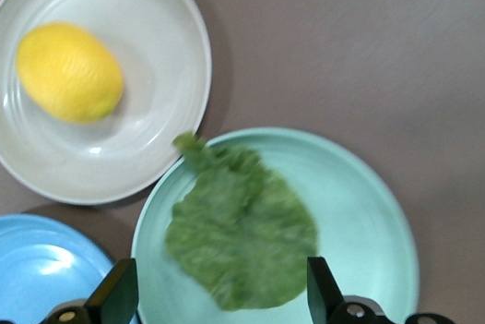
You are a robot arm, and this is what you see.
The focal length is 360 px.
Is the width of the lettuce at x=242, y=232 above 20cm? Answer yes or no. no
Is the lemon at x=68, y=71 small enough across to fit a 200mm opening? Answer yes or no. yes
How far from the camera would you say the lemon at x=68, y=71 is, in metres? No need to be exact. 0.23m
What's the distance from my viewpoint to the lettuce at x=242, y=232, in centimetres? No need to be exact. 25cm
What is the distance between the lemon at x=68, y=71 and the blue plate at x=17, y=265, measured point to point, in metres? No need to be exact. 0.18m
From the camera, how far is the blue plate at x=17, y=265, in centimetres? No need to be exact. 29cm
